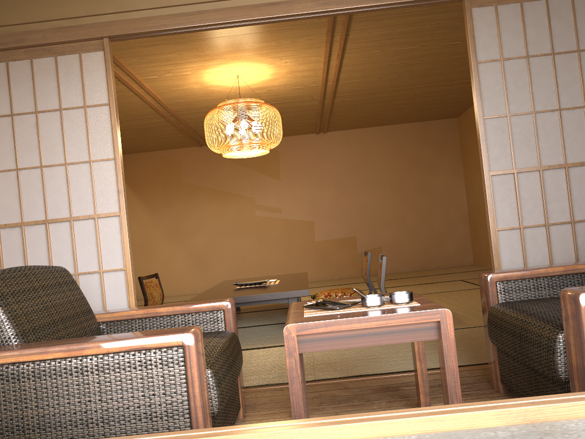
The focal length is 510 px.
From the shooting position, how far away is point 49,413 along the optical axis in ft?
4.94

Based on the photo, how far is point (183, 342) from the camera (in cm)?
150

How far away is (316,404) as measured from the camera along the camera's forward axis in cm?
233

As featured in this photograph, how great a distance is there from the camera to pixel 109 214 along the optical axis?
2689 mm

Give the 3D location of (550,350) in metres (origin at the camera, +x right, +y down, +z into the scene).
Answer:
(0.83, 0.39, 1.63)

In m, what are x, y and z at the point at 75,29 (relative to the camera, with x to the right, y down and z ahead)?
(-1.15, -1.06, 2.68)

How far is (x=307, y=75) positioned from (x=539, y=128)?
2.86 m

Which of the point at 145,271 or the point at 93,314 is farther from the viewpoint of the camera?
the point at 145,271

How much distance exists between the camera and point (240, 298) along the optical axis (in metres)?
4.02

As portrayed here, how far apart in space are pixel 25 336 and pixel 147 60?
136 inches

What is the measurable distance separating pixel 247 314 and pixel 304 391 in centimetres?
346

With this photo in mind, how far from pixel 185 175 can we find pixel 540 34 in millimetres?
6174

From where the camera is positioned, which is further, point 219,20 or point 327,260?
point 327,260

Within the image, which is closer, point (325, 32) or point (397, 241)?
point (325, 32)

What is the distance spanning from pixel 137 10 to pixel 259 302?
2.33 meters

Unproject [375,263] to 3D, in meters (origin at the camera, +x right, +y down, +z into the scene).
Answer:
(1.40, 0.58, 8.55)

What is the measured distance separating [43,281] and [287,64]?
372cm

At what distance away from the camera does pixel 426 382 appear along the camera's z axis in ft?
6.78

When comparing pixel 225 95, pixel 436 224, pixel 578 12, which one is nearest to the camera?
pixel 578 12

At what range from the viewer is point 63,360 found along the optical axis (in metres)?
1.51

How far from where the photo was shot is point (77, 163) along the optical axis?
107 inches

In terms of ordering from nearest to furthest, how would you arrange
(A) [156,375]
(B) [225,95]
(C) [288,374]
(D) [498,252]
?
1. (A) [156,375]
2. (C) [288,374]
3. (D) [498,252]
4. (B) [225,95]

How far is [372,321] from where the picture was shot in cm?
161
